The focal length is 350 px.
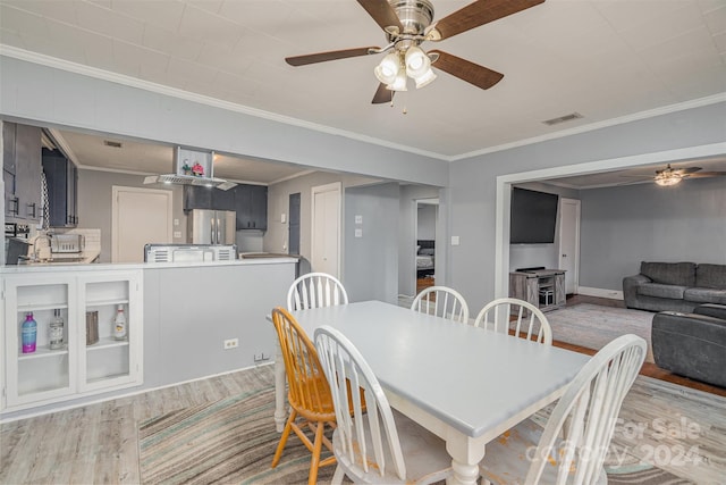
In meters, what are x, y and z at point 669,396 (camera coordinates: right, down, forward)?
(2.42, 1.21, 2.72)

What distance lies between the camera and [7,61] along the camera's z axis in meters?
2.10

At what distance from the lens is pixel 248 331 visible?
3236 millimetres

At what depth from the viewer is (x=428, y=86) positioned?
256 cm

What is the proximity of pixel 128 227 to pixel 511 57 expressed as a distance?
20.5 ft

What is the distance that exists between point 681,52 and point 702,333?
223 centimetres

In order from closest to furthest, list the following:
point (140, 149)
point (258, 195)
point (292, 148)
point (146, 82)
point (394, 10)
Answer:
point (394, 10)
point (146, 82)
point (292, 148)
point (140, 149)
point (258, 195)

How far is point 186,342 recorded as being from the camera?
2906mm

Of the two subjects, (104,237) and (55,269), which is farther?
(104,237)

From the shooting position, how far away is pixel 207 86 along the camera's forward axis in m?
2.60

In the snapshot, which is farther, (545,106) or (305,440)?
(545,106)

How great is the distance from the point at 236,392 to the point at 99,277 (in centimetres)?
132

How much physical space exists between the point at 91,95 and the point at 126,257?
4322 millimetres

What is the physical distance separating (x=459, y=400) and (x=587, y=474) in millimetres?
439

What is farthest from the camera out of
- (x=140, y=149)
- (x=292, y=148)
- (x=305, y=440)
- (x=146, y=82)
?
(x=140, y=149)

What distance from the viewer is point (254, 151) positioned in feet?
10.0

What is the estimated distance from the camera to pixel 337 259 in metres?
5.16

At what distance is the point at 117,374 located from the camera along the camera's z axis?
270 centimetres

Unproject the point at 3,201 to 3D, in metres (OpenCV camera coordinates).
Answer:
(-2.37, -0.27, 2.28)

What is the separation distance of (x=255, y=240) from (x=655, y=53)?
6.78m

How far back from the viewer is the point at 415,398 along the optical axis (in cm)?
114

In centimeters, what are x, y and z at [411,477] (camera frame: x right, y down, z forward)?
(16, 79, 116)

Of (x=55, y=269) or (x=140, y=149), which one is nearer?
(x=55, y=269)
